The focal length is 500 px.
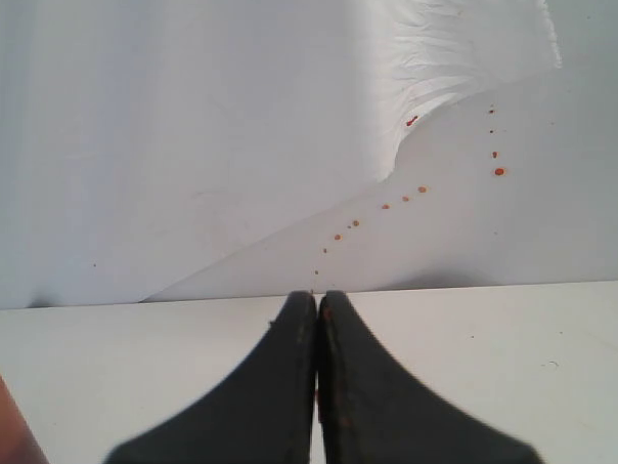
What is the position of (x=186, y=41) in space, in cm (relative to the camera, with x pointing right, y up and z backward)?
(-12.1, 18.8, -49.5)

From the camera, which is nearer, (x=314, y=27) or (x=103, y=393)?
(x=314, y=27)

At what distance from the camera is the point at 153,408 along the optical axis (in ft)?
1.668

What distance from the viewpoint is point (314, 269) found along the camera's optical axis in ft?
2.051

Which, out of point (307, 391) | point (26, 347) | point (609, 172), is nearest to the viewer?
point (307, 391)

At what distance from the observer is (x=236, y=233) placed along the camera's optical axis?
61.1cm

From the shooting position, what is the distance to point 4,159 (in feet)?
2.030

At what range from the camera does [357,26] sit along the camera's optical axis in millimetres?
417

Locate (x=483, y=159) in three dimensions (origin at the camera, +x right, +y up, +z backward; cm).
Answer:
(18.3, 7.6, -52.9)

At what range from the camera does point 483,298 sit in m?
0.572

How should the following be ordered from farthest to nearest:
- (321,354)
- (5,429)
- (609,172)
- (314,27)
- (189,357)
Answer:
(189,357)
(609,172)
(314,27)
(5,429)
(321,354)

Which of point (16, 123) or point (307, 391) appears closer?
point (307, 391)

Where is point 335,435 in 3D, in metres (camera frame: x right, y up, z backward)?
(0.004, -0.029, -0.073)

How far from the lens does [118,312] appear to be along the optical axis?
0.692 meters

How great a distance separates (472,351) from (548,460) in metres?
0.129

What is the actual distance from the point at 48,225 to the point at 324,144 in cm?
40.0

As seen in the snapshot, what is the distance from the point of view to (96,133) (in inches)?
22.60

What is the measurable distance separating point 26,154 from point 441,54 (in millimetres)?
490

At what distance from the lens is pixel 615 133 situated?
1.604ft

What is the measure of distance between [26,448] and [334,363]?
390 millimetres

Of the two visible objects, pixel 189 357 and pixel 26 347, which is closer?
pixel 189 357

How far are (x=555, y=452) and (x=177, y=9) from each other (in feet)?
1.631

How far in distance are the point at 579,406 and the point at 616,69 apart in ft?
0.986
